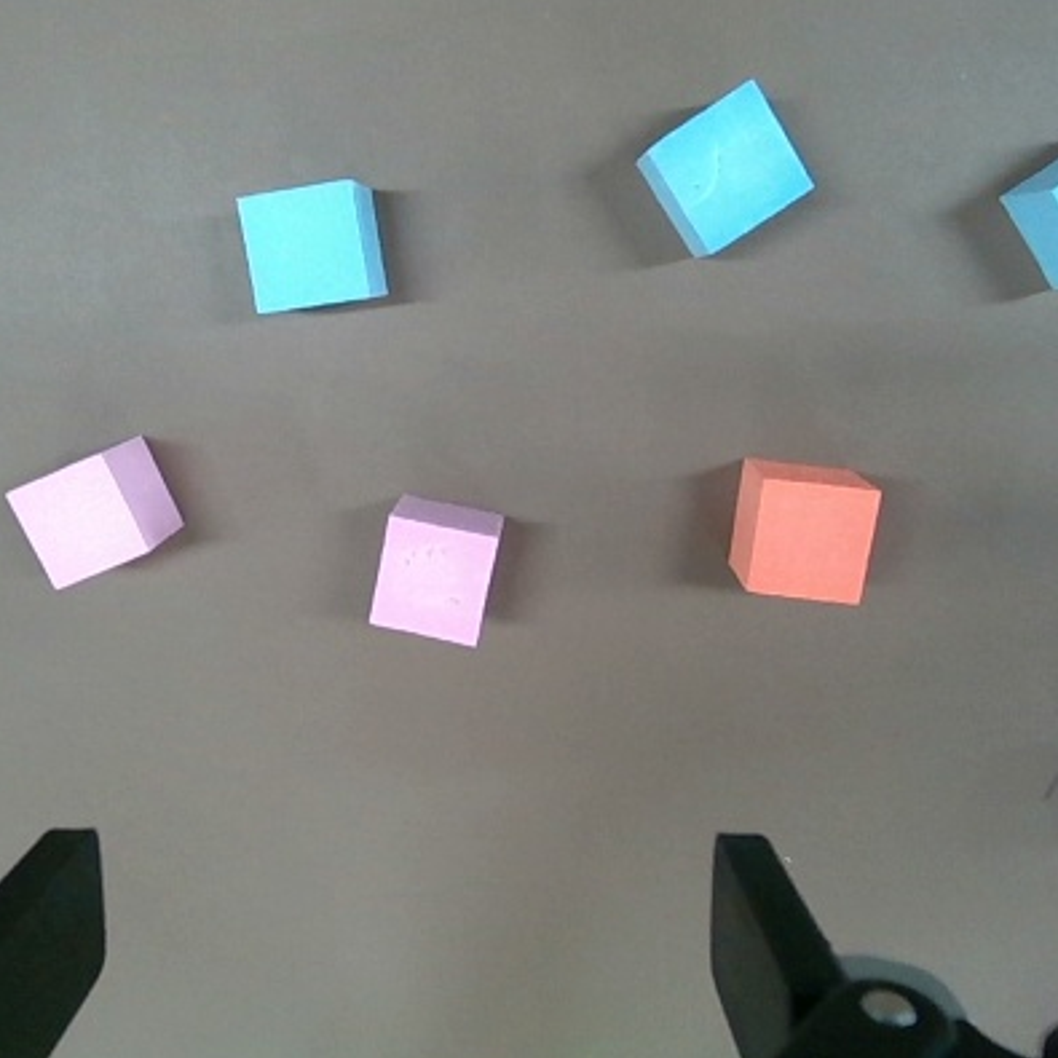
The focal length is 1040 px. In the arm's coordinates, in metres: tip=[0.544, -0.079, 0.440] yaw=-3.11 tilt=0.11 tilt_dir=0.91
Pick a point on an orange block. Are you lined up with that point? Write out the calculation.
Orange block: pixel (804, 529)
Going straight down, the gripper lands at: (507, 476)
Offset right in the picture ≈ 0.154 m
Offset up in the picture ≈ -0.020 m
Picture right, in the arm's axes = (cos(yaw), sin(yaw)) = (cos(-3.11), sin(-3.11)) = (-1.000, -0.032)
Picture up, in the arm's axes = (-sin(yaw), cos(yaw)) = (0.032, -1.000)
Move = offset right * picture right + offset up * picture up = 0.154 * (-1.000, -0.032) + (-0.020) * (0.032, -1.000) = (-0.155, 0.015) m
Target = tip + move = (0.544, -0.079) + (-0.155, 0.015) = (0.389, -0.064) m
Length of the move = sqrt((-0.155)^2 + 0.015^2) = 0.156 m
Lined up (within 0.02 m)? 0.156 >= 0.02, so no
